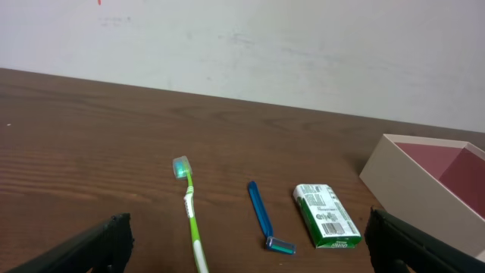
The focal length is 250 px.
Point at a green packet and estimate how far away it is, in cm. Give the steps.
Pixel: (332, 228)
Endpoints: (307, 184), (342, 247)
Size in the image = sqrt((342 - 307)^2 + (247 - 184)^2) = 72 px
Real size ≈ 8.8 cm
Distance = focal length * real size / size in the image = 250 * 8.8 / 72 = 30.6 cm
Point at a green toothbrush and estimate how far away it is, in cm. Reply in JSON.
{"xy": [183, 170], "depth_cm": 34.5}
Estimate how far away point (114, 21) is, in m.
0.492
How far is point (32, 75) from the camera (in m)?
0.516
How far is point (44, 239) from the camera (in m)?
0.237
